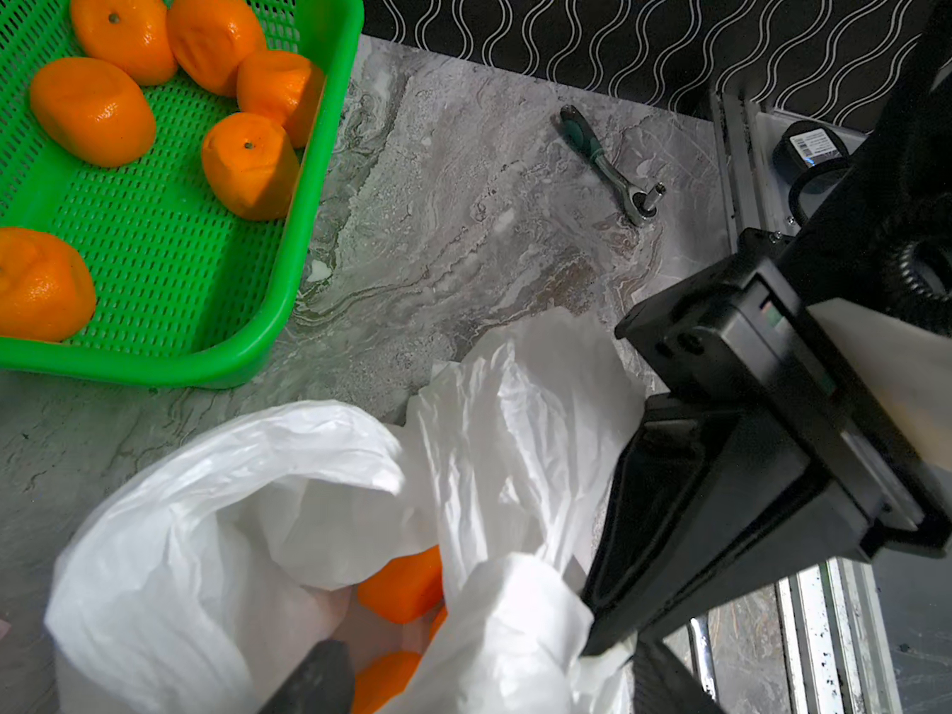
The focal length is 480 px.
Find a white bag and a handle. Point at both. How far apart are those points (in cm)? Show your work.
White bag: at (538, 387), depth: about 15.6 cm
Handle: at (581, 134), depth: about 50.4 cm
Difference across the image: about 27.2 cm
Depth difference = 50.4 - 15.6 = 34.8 cm
Distance = sqrt(difference across the image^2 + depth difference^2) = sqrt(27.2^2 + 34.8^2) = 44.2 cm
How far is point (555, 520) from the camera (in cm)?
14.2
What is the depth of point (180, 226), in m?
0.391
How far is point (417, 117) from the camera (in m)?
0.488
